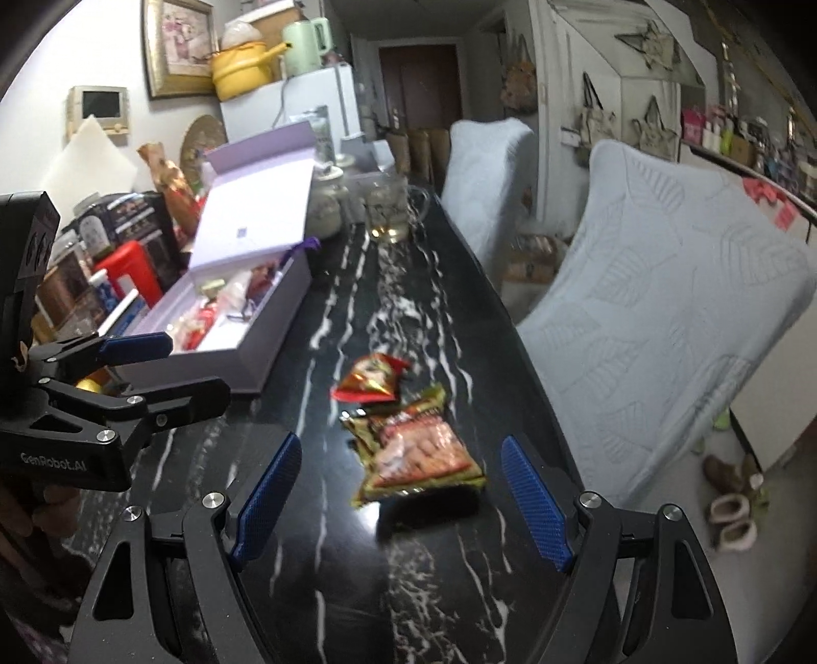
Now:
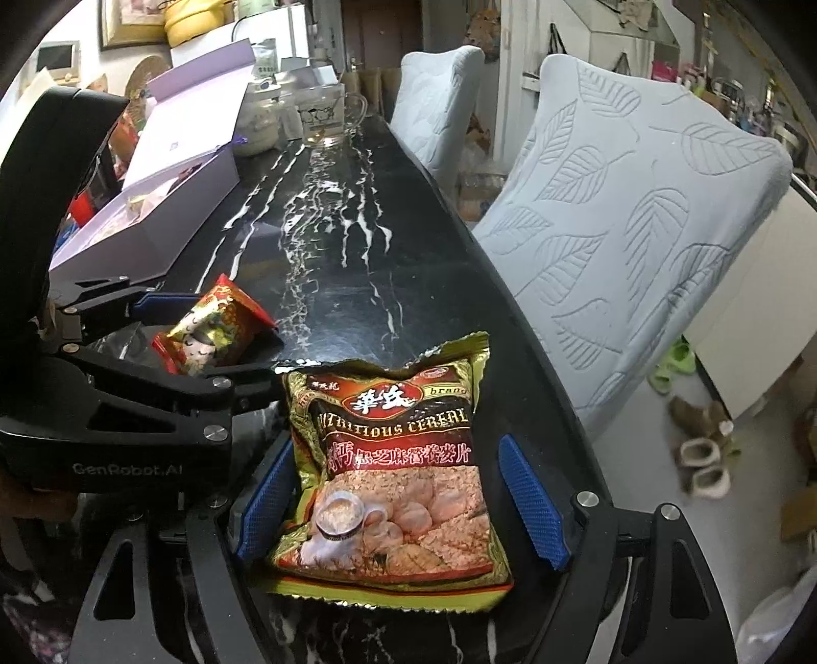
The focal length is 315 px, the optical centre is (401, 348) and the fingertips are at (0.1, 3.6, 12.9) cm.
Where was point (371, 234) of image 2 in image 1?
[455, 379]
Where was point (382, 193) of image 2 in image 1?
[456, 321]
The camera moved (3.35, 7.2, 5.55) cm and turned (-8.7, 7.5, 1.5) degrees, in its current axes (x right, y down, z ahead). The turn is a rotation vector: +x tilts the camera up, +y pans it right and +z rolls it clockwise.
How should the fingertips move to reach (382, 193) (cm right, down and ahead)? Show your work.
Same point in image 1: (456, 321)
Lens distortion: too large to triangulate
Estimated depth ~ 28.2 cm
Right of the camera ~ -1.9 cm
Down from the camera ~ -15.2 cm
From the fingertips = (right, down, depth) - fingertips = (-1.9, -15.2, 28.2) - (0.1, 3.6, 12.9) = (-2.0, -18.8, 15.3) cm
If I closed now, would that point be between the fingertips? no
